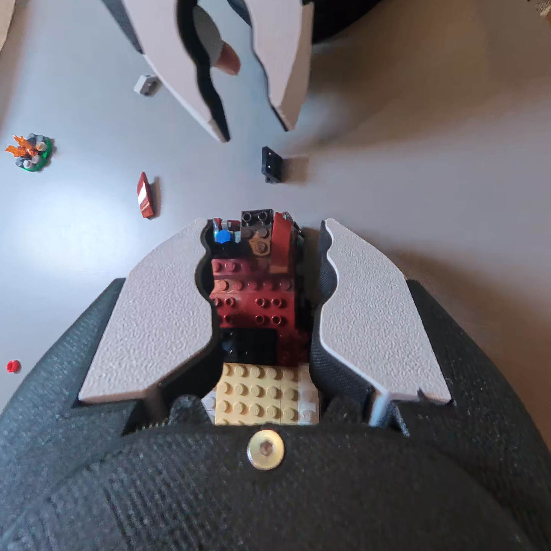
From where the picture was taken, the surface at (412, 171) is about 15.9 centimetres away.
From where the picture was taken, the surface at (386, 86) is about 16.7 centimetres away.
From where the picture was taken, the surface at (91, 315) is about 7.9 centimetres away.
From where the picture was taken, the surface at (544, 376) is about 13.6 centimetres away.
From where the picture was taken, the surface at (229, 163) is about 18.9 centimetres away.
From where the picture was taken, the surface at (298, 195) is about 17.5 centimetres away.
